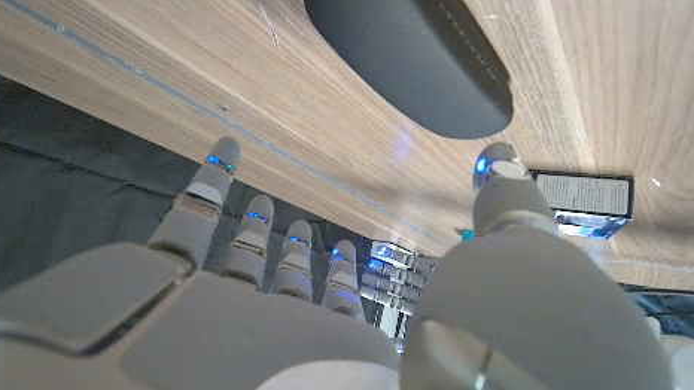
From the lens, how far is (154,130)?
0.53m

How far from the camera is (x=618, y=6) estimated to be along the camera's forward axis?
162 millimetres

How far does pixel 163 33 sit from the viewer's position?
0.28 m

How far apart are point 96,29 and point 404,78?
274 millimetres

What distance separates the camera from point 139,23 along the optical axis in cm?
27.5

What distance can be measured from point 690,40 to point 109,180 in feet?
2.54

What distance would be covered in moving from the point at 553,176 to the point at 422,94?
0.635 feet

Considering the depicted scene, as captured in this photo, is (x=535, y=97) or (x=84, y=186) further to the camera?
(x=84, y=186)

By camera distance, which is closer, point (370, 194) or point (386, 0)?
point (386, 0)

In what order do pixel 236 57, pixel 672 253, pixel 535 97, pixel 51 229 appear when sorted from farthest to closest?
pixel 51 229 → pixel 672 253 → pixel 236 57 → pixel 535 97

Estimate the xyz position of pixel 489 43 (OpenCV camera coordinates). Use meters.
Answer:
(0.087, -0.084, 0.204)

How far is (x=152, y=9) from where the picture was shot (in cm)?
25.5

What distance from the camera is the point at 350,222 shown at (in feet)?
2.73

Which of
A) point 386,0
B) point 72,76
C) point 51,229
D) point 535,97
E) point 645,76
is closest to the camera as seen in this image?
point 386,0

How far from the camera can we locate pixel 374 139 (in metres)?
0.36

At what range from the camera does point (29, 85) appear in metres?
0.47

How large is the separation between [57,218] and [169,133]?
10.64 inches

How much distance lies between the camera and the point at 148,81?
1.204 ft

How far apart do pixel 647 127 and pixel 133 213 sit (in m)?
0.77

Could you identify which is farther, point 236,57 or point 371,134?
point 371,134

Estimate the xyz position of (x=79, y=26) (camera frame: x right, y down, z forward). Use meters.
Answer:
(-0.231, -0.134, 0.301)

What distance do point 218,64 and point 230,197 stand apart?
0.52 m

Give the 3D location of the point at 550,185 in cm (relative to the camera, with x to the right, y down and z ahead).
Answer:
(20.3, -0.8, 32.5)
